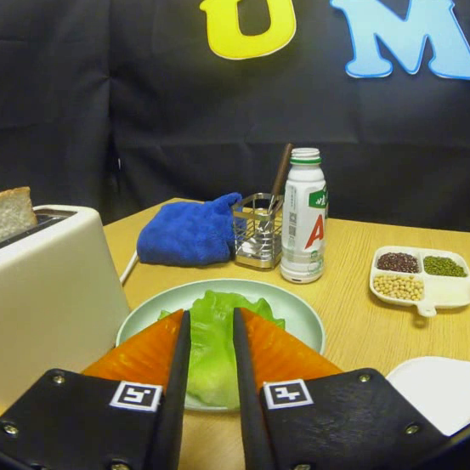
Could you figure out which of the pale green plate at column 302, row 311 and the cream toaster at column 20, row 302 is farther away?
pale green plate
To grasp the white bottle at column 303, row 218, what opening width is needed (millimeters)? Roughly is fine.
60
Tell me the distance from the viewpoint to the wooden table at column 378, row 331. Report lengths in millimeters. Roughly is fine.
242
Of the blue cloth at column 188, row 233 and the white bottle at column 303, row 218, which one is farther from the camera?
blue cloth
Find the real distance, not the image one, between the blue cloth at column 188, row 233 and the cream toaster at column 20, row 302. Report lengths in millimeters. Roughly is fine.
318
